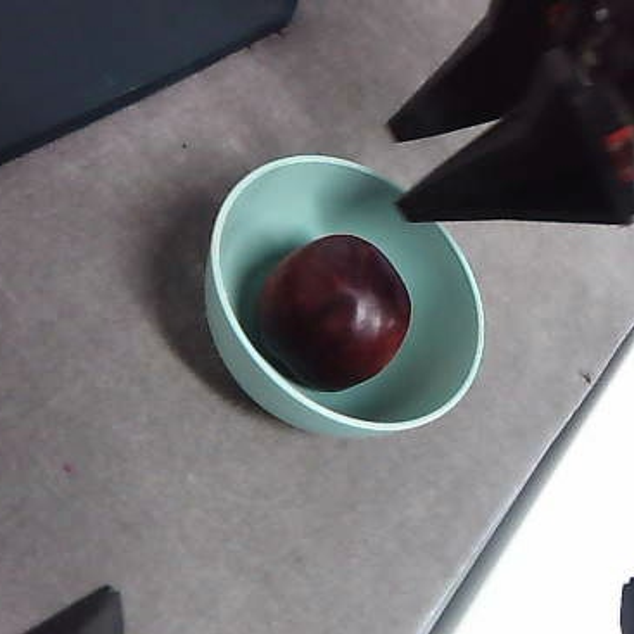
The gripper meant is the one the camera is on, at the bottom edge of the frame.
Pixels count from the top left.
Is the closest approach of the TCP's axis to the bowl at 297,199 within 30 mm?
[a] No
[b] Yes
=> [a]
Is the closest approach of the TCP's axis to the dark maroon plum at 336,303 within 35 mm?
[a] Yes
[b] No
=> [a]
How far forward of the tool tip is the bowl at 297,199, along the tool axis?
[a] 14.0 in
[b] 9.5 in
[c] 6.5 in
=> [b]
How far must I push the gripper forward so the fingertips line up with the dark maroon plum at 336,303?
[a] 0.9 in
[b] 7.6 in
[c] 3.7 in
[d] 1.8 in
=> [b]
